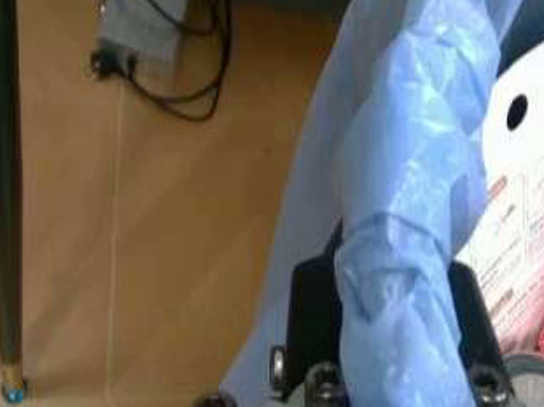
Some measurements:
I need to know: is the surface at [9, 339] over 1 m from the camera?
no

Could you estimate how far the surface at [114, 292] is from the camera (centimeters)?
89.0 cm

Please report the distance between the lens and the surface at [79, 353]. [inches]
33.3 in

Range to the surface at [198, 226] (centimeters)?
95.8 cm

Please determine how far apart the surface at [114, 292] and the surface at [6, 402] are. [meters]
0.184 m

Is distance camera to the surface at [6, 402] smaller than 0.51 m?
no

